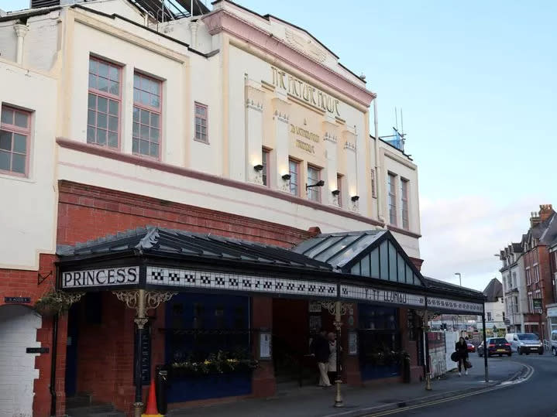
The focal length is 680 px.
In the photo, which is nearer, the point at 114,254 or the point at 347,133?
the point at 114,254

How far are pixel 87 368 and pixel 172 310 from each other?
229cm

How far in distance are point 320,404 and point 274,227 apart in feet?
18.2

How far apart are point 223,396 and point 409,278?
742 cm

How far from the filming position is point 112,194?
15.5 m

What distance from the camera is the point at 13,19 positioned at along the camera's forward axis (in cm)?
1643

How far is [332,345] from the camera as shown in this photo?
68.7ft

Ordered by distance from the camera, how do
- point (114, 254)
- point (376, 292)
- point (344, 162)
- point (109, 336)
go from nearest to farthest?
point (114, 254) < point (109, 336) < point (376, 292) < point (344, 162)

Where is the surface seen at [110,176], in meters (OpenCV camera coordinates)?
(-3.86, -0.75, 15.70)

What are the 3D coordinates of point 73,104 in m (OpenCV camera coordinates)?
(-4.57, -2.32, 15.29)

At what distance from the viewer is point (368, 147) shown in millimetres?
26182

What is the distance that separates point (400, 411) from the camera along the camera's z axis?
16.6 metres

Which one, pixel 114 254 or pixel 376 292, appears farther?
pixel 376 292

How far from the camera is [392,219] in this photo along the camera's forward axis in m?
28.3

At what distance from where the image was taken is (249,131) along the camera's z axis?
20.1 m

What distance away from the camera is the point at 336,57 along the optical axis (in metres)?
25.0

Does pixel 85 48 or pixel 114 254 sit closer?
pixel 114 254

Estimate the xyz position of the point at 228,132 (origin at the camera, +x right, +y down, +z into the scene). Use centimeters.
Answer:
(-142, -214, 1923)

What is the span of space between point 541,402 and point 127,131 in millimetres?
12365

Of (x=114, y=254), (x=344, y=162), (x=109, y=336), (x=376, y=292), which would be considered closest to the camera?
(x=114, y=254)

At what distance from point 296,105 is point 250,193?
4.18 meters

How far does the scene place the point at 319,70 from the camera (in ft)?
77.0

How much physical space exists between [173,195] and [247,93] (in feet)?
15.3
